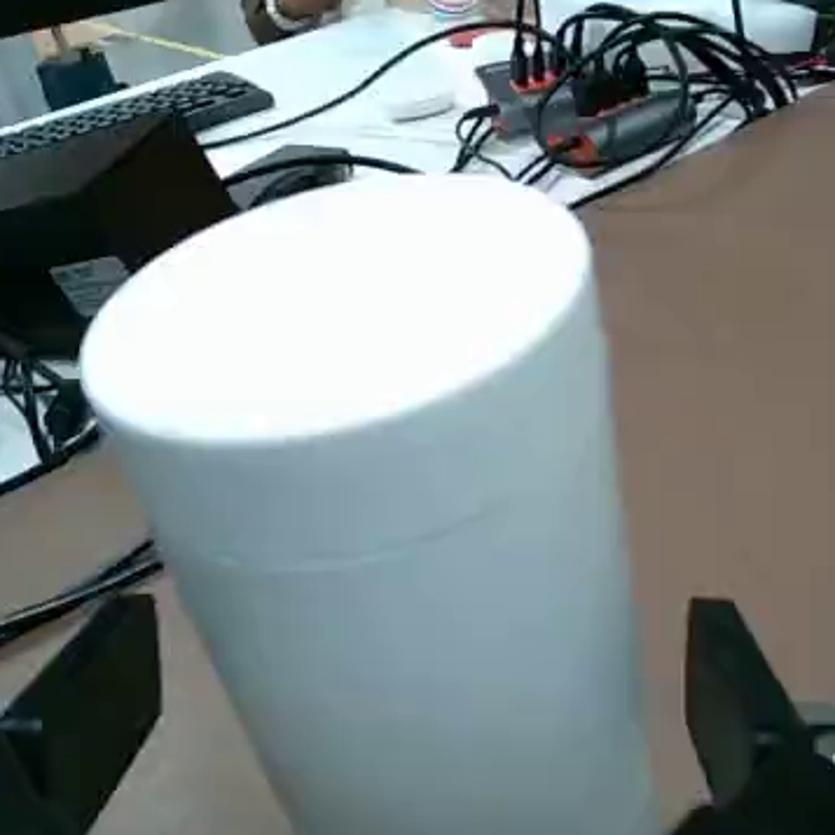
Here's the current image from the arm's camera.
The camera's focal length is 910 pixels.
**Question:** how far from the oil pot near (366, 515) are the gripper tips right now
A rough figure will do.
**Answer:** Estimated at 8 cm.

